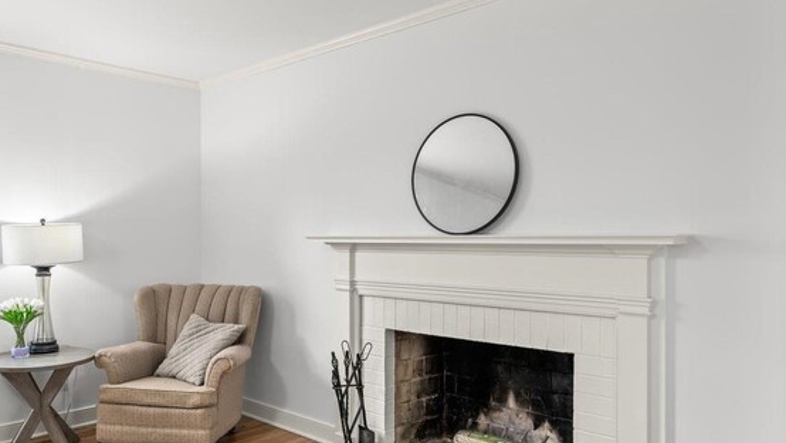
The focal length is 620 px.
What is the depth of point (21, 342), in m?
3.66
